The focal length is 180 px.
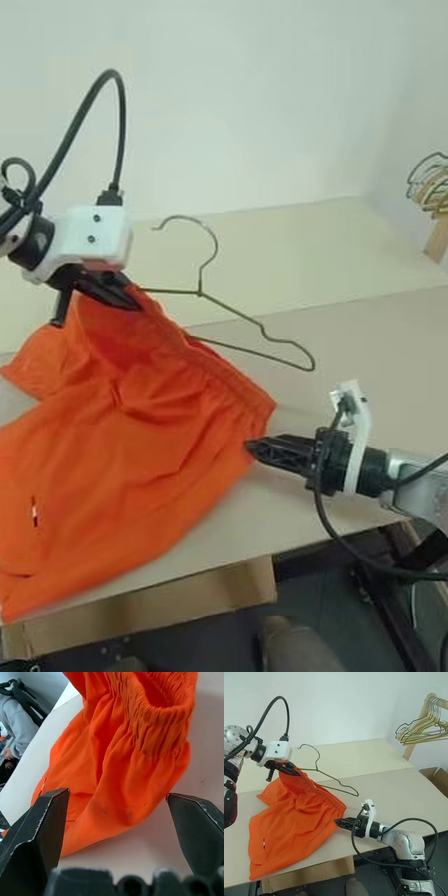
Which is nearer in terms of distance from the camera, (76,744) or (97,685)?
(97,685)

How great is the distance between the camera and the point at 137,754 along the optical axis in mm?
97

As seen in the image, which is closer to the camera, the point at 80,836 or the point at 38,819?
the point at 38,819

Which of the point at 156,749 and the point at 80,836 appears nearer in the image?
the point at 156,749

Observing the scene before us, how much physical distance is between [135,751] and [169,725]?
2.3 centimetres

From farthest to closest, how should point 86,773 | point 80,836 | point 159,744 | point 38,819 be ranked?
point 86,773 → point 80,836 → point 159,744 → point 38,819

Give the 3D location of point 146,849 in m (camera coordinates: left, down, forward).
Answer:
(-0.023, 0.044, 0.123)

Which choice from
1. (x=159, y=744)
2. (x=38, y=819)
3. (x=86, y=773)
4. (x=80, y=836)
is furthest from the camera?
(x=86, y=773)

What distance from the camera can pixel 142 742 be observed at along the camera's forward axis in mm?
91

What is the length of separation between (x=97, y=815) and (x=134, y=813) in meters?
0.027

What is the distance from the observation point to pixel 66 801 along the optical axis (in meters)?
0.098

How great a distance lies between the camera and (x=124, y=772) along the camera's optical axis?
0.355 ft

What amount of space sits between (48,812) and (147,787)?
0.174 feet

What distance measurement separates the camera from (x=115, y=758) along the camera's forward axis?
109 mm

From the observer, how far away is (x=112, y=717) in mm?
160

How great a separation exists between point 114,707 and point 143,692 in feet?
0.253

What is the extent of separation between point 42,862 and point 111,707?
13.8cm

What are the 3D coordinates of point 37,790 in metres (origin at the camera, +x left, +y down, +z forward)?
(0.131, 0.011, 0.318)

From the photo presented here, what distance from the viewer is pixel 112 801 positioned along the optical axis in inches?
4.47

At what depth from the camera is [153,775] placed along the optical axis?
9.6 centimetres

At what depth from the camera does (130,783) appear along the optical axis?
0.336ft

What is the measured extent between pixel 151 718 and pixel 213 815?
1.83 inches

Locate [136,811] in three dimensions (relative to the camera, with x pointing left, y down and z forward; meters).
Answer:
(-0.014, 0.016, 0.106)
